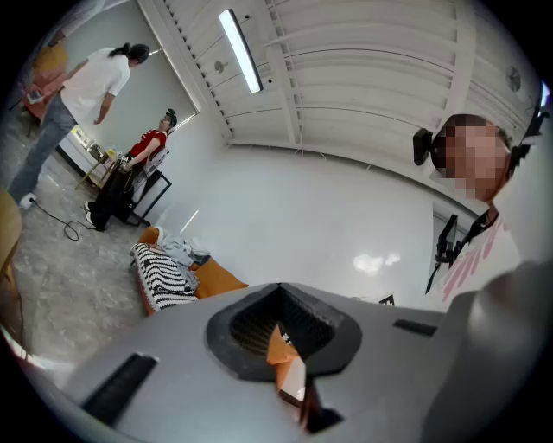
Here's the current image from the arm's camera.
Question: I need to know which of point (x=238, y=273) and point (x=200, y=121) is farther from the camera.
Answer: point (x=200, y=121)

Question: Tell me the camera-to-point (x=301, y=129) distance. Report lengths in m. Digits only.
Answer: 1.82

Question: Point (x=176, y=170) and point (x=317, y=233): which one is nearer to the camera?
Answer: point (x=317, y=233)

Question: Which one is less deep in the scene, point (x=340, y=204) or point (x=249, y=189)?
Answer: point (x=340, y=204)

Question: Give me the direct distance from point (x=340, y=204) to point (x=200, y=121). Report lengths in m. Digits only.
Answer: 3.17

